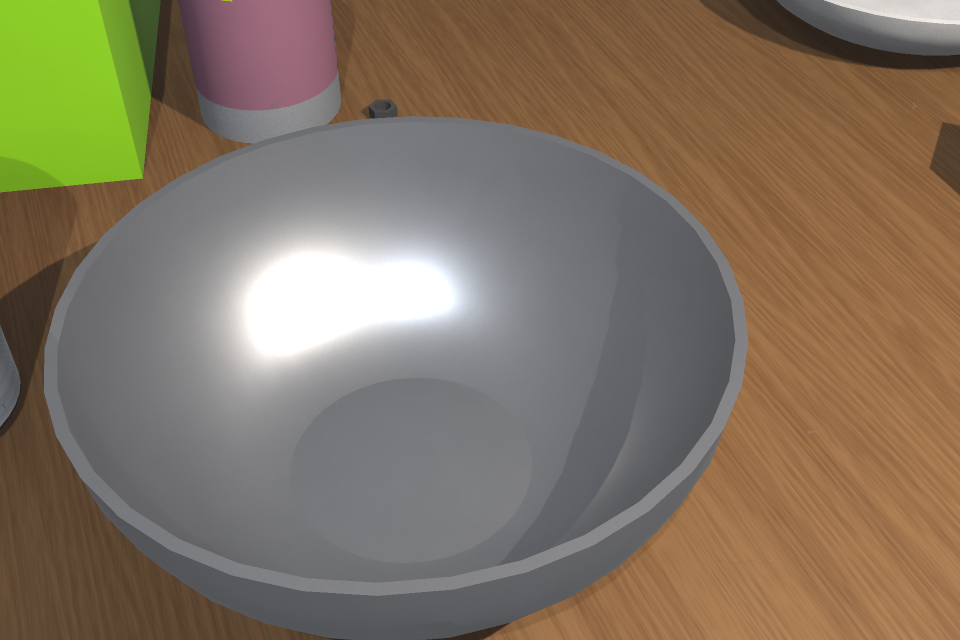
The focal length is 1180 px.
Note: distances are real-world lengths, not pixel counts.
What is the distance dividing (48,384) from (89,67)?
173mm

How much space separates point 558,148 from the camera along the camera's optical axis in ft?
1.110

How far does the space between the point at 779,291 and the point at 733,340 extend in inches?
4.49

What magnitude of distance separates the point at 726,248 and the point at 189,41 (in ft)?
0.692

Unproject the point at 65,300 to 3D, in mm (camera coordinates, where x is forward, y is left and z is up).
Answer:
(290, 102, 5)

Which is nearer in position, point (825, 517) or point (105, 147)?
point (825, 517)

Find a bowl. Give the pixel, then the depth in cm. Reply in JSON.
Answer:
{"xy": [397, 373], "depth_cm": 35.3}

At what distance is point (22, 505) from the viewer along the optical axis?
323mm

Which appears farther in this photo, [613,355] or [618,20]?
[618,20]

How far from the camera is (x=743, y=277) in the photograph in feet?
1.280

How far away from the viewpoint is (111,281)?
309 millimetres

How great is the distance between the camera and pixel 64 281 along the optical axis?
39.3cm

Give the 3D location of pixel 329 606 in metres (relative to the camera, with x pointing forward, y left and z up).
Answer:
(0.230, 0.029, -0.056)

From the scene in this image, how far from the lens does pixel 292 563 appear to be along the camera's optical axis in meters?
0.300

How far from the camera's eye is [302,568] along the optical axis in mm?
298

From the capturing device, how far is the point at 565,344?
34.6 centimetres

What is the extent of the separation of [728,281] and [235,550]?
0.140 m

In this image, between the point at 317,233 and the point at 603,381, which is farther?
the point at 317,233
